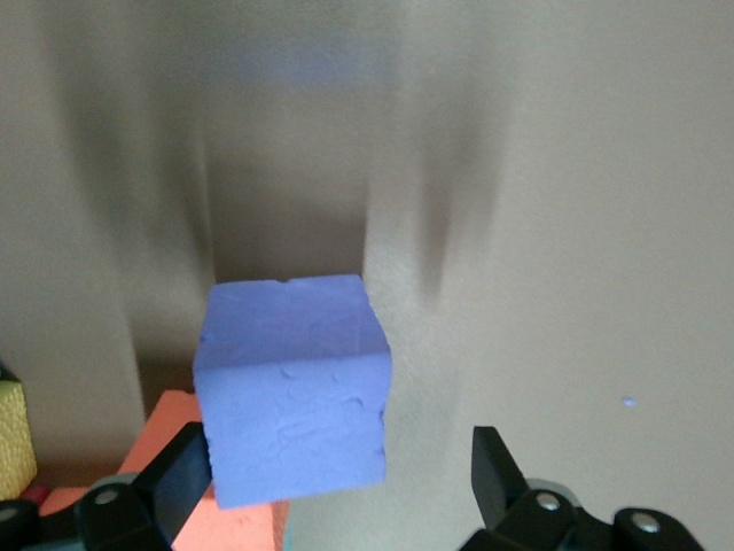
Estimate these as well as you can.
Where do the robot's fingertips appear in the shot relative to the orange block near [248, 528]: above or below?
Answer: Above
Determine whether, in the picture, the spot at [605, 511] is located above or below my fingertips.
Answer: Below
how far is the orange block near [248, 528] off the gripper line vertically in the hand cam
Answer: Down 1.3 inches
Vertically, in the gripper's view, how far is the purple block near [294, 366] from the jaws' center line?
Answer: Up 1.6 inches
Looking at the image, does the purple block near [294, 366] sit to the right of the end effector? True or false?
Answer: False
